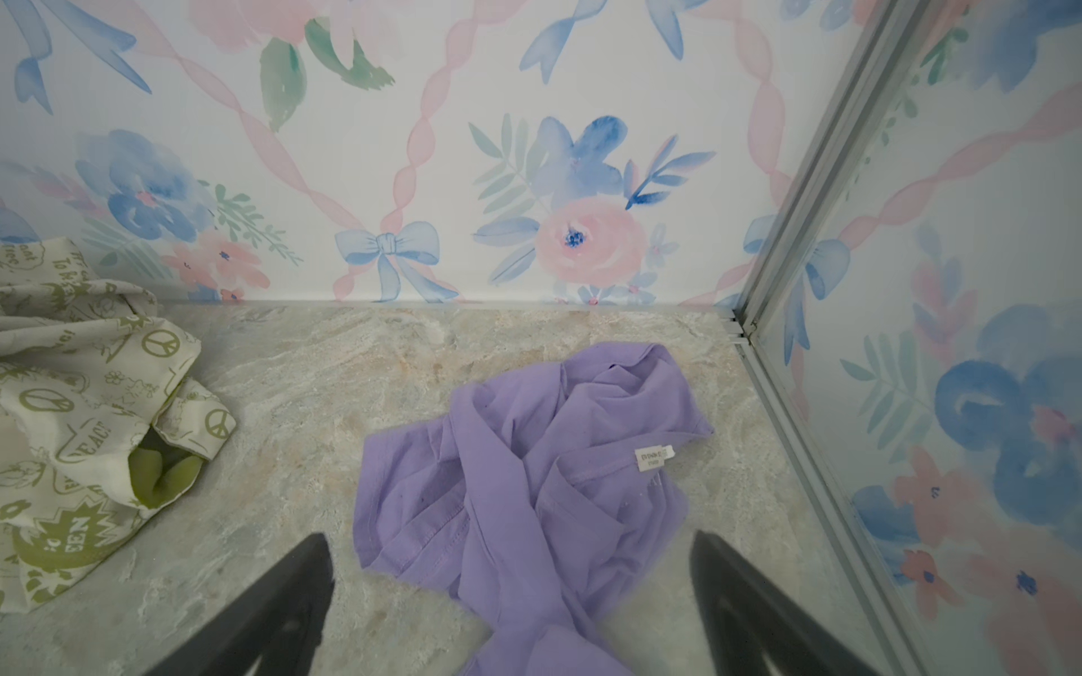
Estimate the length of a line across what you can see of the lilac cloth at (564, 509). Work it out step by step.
Real size ≈ 28.9 cm
Opposite edges: (355, 509), (687, 509)
Size in pixels = 687 - 355 = 332 px
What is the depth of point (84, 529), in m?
0.300
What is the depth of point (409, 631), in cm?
28.8
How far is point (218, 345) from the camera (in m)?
0.496
